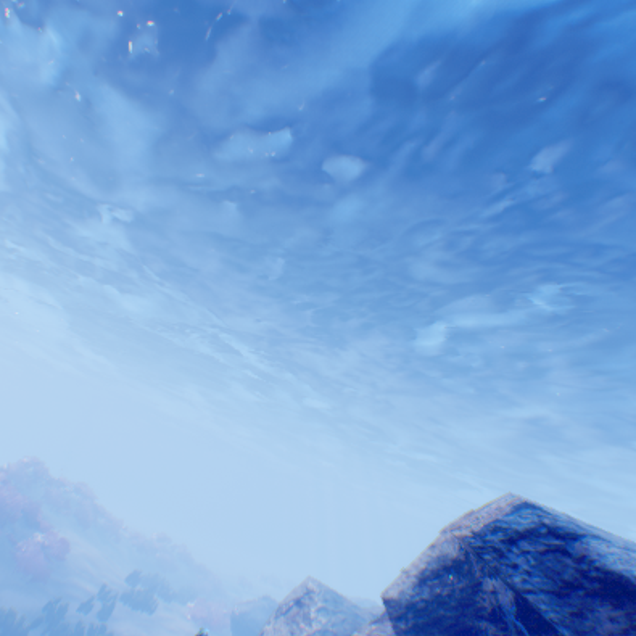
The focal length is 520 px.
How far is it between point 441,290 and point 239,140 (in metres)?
8.22

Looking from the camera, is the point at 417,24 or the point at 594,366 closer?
the point at 417,24

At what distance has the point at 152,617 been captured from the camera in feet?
62.7

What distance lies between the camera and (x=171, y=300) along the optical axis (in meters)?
26.1

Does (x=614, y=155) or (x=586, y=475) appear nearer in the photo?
(x=614, y=155)

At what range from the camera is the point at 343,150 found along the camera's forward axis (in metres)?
12.5

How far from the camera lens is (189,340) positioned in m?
32.1

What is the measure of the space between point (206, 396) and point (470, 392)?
2898 cm

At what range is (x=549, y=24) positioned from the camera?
8620 mm

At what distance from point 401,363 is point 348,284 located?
7105mm

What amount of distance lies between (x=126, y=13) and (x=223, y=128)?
11.0ft

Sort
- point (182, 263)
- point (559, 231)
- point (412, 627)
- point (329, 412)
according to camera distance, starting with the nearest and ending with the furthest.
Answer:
point (412, 627), point (559, 231), point (182, 263), point (329, 412)

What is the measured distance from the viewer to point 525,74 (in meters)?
9.54

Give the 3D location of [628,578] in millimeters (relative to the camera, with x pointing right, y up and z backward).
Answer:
(2288, -1940, -4144)

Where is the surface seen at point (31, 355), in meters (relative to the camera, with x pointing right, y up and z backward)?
(-34.95, -4.47, -59.50)

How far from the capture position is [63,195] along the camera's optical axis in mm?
18900

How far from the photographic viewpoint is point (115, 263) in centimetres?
2375

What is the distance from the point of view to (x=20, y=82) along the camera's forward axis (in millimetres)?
13464

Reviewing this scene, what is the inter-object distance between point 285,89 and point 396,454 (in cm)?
3770

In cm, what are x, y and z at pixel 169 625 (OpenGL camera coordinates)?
(-561, -1148, -1904)

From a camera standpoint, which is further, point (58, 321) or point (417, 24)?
point (58, 321)

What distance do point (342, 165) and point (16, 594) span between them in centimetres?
1614

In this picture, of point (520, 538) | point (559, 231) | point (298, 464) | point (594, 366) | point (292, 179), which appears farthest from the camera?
point (298, 464)
